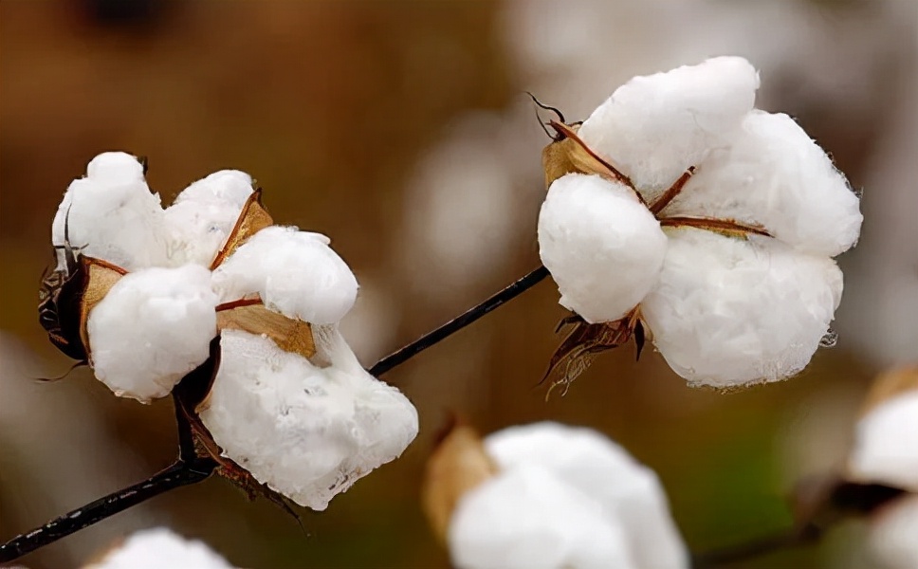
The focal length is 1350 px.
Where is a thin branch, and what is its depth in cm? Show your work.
Position in the image: (459, 322)
Endpoints: (370, 374), (546, 269)
Apparent span = sqrt((546 - 370)^2 + (374 - 269)^2) = 205 px
Physical span: about 4.4 cm
Depth = focal length * physical span / apparent span = 1350 * 4.4 / 205 = 29.0 cm
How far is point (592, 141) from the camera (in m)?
0.294
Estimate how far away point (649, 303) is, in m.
0.293
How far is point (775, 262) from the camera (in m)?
0.292
